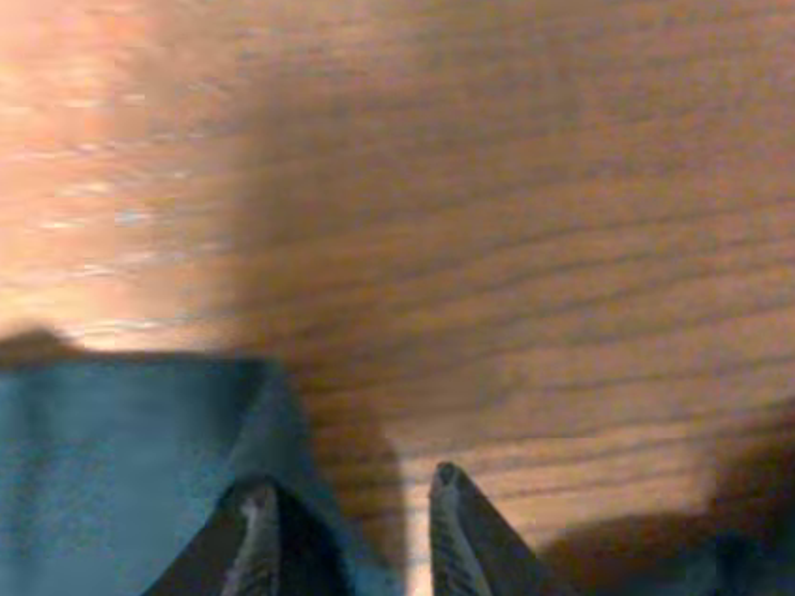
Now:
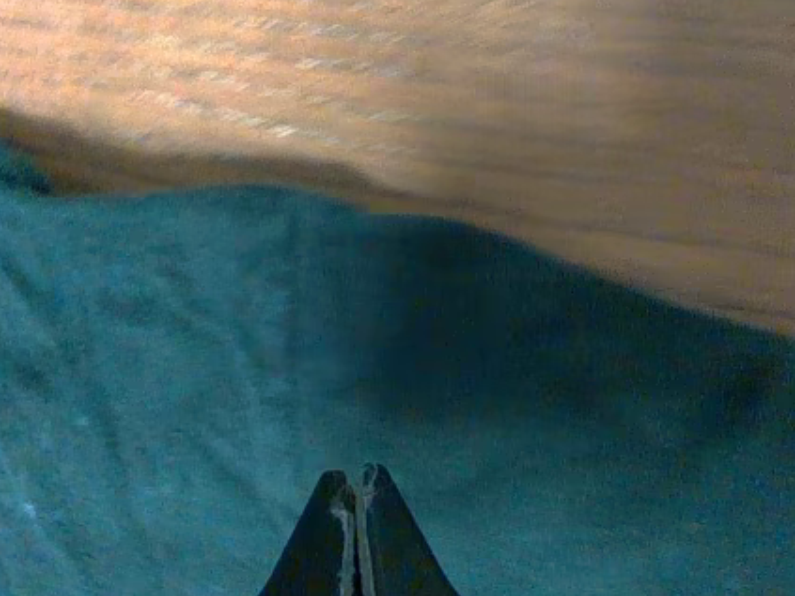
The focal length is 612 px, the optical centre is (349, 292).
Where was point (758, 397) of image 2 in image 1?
[57, 423]
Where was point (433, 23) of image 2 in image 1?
out of view
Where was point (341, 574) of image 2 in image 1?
on the gripper
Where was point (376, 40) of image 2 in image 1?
out of view
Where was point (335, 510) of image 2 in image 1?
on the gripper
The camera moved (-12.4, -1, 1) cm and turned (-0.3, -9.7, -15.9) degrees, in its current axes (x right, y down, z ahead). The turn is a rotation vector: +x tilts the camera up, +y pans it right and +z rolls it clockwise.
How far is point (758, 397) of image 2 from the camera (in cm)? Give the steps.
Match in image 1: (57, 423)
Lens distortion: small
With the camera's turn undone = (57, 423) rotated by (0.3, 9.7, 15.9) degrees = (153, 346)
Disparity in x = 153 - 758 = -605 px
Pixels from centre = 153 - 349 = -196 px
Depth = (focal length * move right - pixels from centre * move ahead) / disparity = (612 * (-12.4) - (-196) * 1) / (-605) = (-7588.8 - (-196)) / (-605) = -7392.8 / (-605) = 12.2 cm
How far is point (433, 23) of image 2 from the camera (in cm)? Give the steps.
Match in image 1: out of view, so can't triangulate
Depth by eye ≈ 12.5 cm
